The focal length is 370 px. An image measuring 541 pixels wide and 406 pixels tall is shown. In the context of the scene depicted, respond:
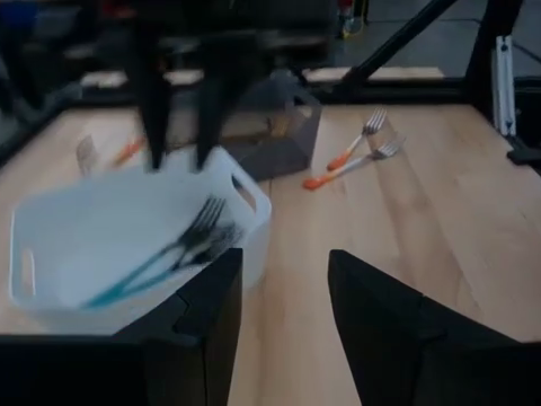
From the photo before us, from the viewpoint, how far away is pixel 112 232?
1.208ft

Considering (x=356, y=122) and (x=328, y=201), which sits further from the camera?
(x=356, y=122)

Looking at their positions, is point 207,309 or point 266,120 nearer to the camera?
point 207,309

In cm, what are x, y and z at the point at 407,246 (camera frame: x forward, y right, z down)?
(37.0, 13.7, 4.4)

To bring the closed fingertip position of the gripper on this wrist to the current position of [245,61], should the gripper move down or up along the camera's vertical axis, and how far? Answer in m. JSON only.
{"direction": "up", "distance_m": 0.103}

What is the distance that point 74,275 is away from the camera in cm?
33.8

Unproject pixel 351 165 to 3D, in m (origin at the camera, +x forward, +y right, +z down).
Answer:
(0.485, 0.105, -0.050)

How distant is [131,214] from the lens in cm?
36.8

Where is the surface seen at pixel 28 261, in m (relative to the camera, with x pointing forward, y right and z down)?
(0.273, -0.187, 0.045)

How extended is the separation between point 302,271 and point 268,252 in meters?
0.041

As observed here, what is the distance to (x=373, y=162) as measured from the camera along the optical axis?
1.617 ft

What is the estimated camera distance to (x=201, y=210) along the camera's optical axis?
39.4 cm

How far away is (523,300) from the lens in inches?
12.45

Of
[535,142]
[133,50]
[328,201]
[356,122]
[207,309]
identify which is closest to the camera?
[207,309]

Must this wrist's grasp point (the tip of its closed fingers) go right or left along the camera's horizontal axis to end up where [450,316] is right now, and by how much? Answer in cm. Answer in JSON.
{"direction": "right", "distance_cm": 2.7}

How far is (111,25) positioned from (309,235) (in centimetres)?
26.0

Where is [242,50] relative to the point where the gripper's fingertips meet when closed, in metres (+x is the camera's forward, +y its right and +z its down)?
(0.095, -0.022, -0.106)

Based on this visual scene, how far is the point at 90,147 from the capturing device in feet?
1.786

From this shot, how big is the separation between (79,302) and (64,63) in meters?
0.198

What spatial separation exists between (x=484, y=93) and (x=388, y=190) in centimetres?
30.3

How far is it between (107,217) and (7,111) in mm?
2957

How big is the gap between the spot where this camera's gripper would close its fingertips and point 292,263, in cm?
24.8

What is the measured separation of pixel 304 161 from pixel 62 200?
280 mm

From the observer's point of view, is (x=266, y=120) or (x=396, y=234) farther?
(x=266, y=120)

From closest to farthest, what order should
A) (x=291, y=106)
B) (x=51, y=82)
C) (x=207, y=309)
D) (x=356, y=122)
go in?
1. (x=207, y=309)
2. (x=291, y=106)
3. (x=356, y=122)
4. (x=51, y=82)

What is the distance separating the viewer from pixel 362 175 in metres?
0.469

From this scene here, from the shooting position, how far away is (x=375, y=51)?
0.596 m
